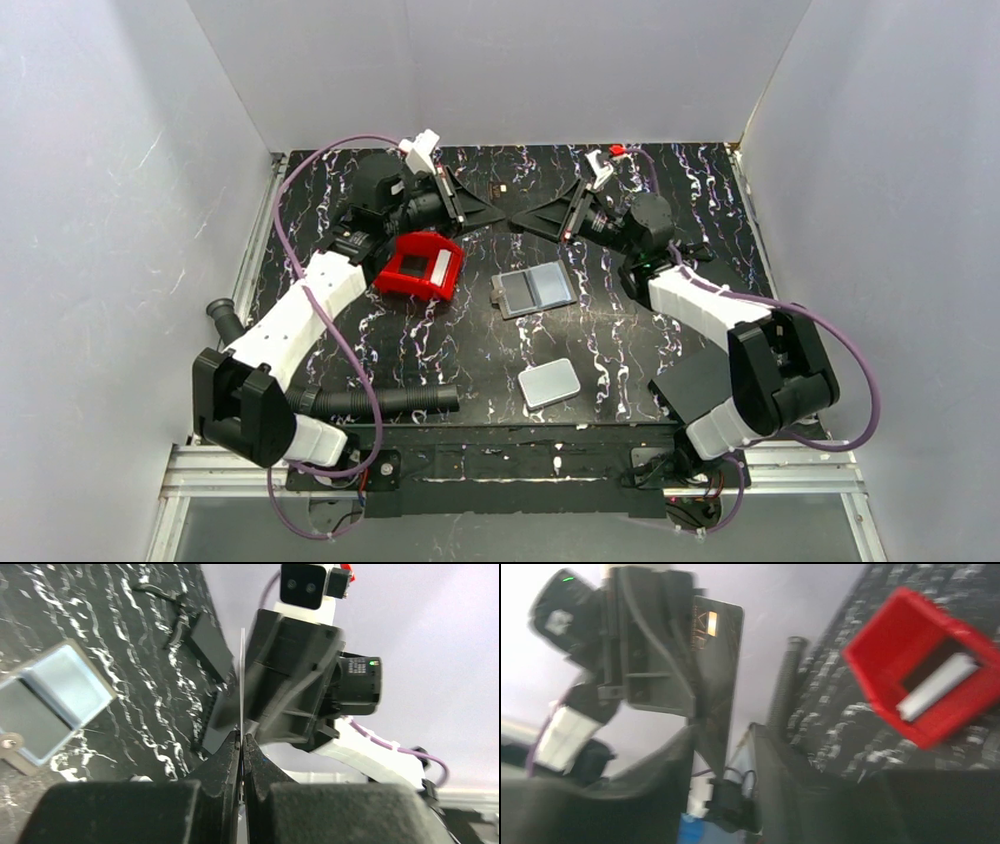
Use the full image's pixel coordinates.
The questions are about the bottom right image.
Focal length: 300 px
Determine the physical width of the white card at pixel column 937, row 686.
Best guess: 27mm.

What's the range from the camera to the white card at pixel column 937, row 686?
It's 307mm away.

